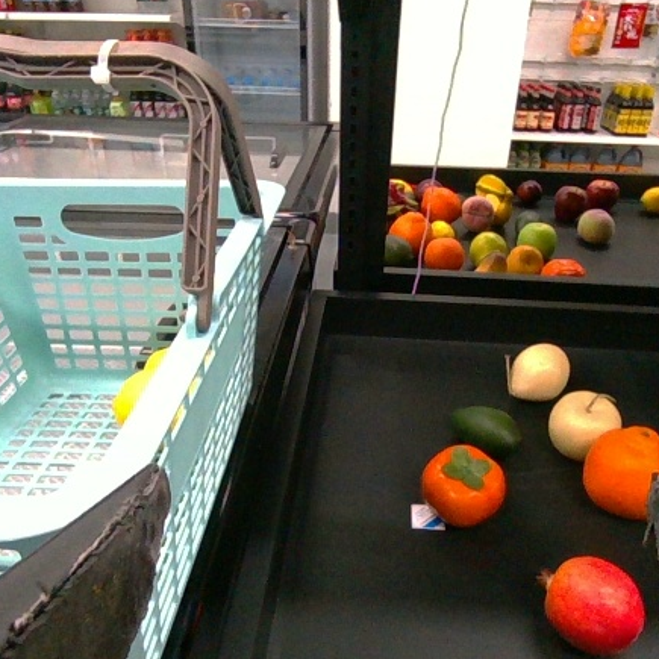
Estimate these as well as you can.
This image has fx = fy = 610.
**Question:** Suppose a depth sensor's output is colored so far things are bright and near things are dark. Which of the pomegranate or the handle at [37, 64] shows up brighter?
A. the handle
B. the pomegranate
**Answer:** B. the pomegranate

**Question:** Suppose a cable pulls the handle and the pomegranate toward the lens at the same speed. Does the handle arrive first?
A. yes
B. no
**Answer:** A. yes

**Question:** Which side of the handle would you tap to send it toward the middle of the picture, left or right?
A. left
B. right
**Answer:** A. left

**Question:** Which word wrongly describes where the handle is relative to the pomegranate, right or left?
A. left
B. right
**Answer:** B. right

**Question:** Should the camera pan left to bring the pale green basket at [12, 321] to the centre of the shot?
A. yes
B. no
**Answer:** A. yes

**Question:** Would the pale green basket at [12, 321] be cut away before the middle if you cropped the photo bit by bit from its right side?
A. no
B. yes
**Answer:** A. no

